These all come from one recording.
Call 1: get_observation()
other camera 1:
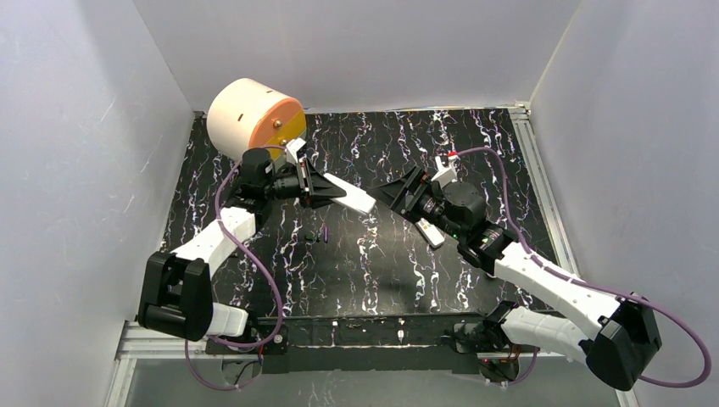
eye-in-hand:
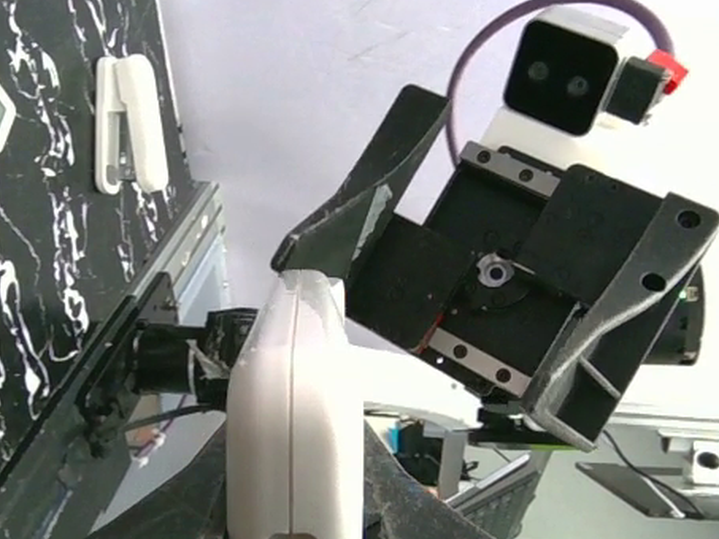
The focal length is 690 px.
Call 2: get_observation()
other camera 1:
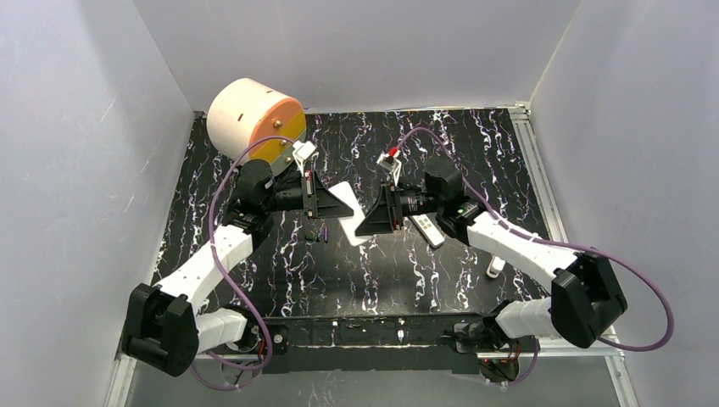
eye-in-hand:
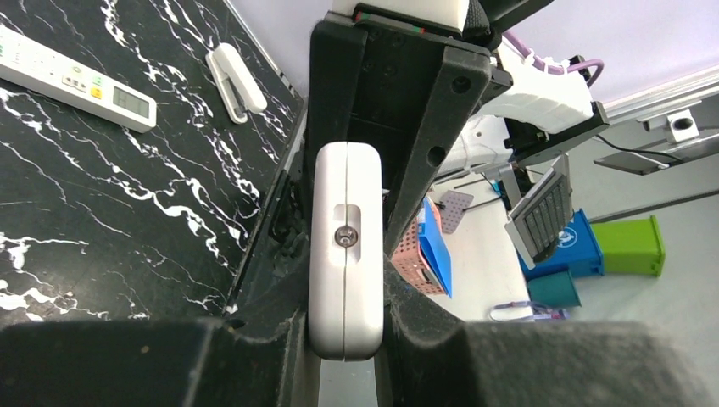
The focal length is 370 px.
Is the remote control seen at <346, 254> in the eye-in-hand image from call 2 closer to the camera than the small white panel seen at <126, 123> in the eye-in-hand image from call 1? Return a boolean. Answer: true
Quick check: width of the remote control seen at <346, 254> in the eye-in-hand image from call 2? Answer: 16 millimetres
